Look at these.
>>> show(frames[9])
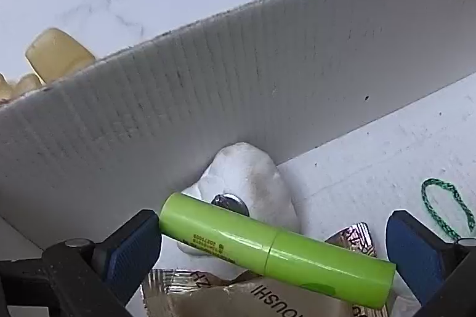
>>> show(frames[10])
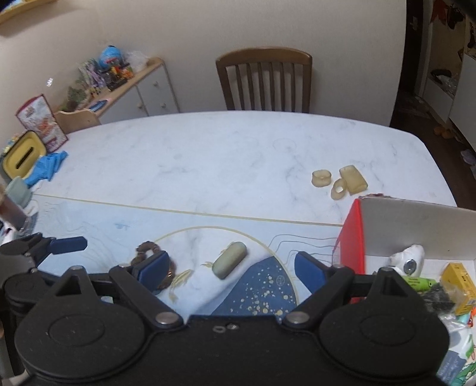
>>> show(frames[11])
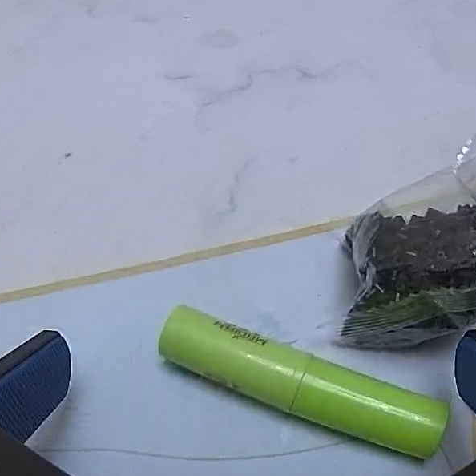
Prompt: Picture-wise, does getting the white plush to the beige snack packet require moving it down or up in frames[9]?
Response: down

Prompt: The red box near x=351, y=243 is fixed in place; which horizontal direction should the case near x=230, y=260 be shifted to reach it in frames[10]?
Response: right

